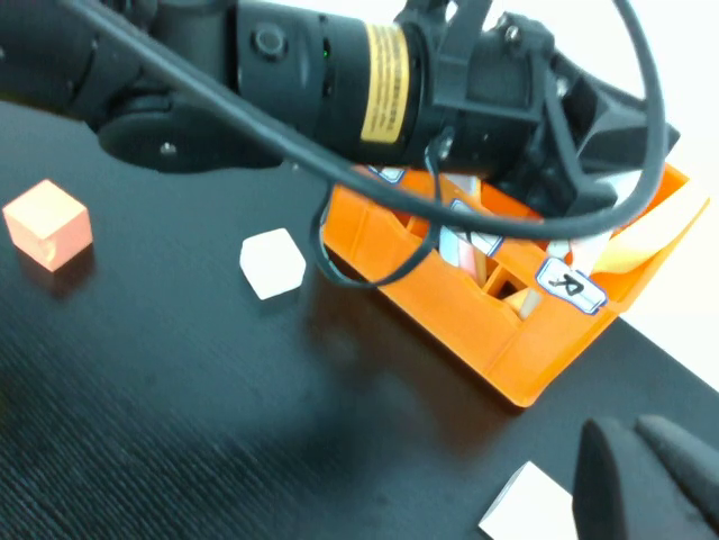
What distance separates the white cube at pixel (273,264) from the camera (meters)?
From where the picture was taken, the white cube at pixel (273,264) is about 0.470 m away.
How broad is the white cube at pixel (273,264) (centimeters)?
The real width of the white cube at pixel (273,264) is roughly 4.2 cm.
